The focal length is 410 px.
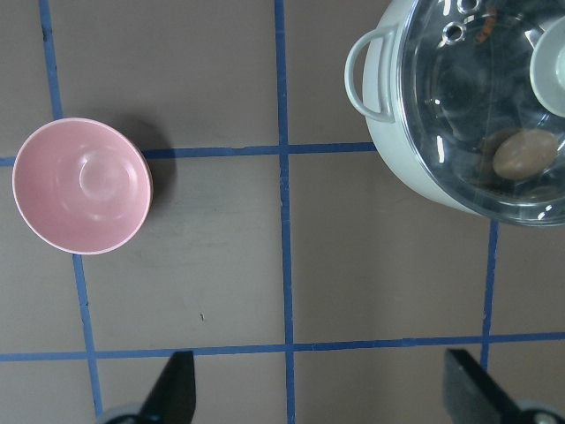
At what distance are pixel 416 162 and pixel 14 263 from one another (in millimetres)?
454

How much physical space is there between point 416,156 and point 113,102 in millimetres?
320

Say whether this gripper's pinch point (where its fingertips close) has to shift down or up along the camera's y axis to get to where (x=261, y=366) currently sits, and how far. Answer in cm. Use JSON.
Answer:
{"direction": "down", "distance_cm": 13.1}

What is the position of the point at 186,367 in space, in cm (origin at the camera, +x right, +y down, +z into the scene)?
(-3.3, 5.2, 13.5)

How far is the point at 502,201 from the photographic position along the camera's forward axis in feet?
1.10

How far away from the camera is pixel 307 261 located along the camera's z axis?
0.47 metres

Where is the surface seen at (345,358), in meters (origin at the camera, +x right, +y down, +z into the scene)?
(0.072, 0.180, 0.499)

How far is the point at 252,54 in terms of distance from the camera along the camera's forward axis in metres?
0.43

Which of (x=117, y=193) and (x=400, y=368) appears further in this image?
(x=400, y=368)

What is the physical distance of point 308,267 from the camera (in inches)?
18.76

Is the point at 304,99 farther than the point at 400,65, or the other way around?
the point at 304,99

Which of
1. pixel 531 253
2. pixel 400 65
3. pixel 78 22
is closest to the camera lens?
pixel 400 65

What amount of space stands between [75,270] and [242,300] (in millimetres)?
196

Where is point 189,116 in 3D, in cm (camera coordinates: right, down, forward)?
(-10.5, -10.3, 44.2)

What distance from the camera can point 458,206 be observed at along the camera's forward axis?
34.3cm

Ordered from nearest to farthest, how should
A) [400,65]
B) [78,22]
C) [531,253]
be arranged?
1. [400,65]
2. [78,22]
3. [531,253]

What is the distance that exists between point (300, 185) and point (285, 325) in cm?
16.9

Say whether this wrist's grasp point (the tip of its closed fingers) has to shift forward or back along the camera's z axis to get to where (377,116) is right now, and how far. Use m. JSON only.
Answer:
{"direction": "forward", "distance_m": 0.165}

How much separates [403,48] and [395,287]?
280 millimetres

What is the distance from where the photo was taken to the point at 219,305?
19.05 inches

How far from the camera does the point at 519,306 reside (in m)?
0.49

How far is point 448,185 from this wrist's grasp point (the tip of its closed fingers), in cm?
22.0

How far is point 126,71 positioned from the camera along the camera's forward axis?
1.419 feet

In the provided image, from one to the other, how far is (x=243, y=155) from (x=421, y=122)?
0.20 meters

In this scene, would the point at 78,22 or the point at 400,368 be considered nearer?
the point at 78,22

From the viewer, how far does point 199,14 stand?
1.386 feet

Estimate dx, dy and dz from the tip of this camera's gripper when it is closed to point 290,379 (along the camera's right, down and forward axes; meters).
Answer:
(-0.007, 0.149, 0.343)
